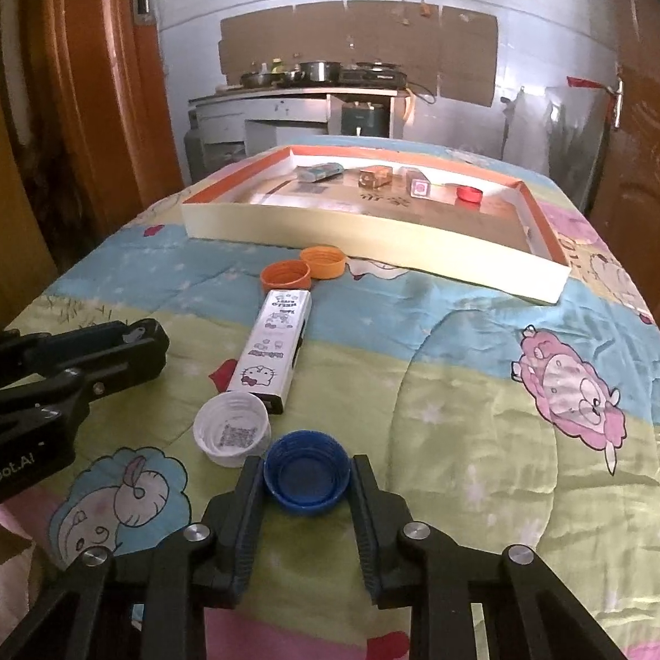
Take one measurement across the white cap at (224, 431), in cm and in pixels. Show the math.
Real size ≈ 3.1 cm
Opposite edges: (198, 447), (265, 409)
Size in the image = √((265 - 198)² + (447 - 409)²) = 77 px
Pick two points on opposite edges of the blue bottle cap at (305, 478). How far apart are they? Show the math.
Real size ≈ 2.9 cm
Opposite edges: (302, 515), (311, 431)
Size in the image = √((311 - 302)² + (515 - 431)²) = 84 px
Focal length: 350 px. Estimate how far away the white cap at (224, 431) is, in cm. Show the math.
Depth = focal length · real size / size in the image = 350 · 3.1 / 77 = 14.1 cm
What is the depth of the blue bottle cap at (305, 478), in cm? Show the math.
Depth = focal length · real size / size in the image = 350 · 2.9 / 84 = 12.1 cm
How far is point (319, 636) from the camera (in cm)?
8.8
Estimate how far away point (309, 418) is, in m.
0.14
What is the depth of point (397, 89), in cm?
116.3
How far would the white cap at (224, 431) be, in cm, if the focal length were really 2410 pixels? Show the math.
Depth = focal length · real size / size in the image = 2410 · 3.1 / 77 = 97.0 cm
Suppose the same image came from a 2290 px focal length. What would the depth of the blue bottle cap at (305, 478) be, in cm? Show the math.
Depth = focal length · real size / size in the image = 2290 · 2.9 / 84 = 79.1 cm
